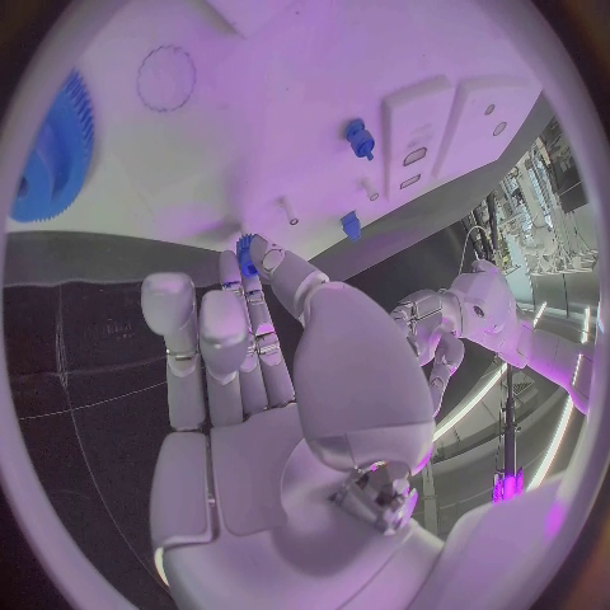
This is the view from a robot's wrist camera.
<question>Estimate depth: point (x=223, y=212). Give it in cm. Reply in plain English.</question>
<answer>It's 11.5 centimeters away.</answer>
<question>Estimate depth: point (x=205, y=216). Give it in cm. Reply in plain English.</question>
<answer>It's 10.9 centimeters away.</answer>
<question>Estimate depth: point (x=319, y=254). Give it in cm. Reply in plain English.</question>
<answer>It's 28.7 centimeters away.</answer>
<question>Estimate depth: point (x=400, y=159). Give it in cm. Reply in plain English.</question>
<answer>It's 11.1 centimeters away.</answer>
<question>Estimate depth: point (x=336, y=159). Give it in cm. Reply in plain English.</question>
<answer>It's 10.8 centimeters away.</answer>
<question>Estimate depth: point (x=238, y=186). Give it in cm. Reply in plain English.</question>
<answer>It's 9.9 centimeters away.</answer>
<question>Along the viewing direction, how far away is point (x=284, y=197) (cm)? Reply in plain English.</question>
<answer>Estimated at 12.9 centimeters.</answer>
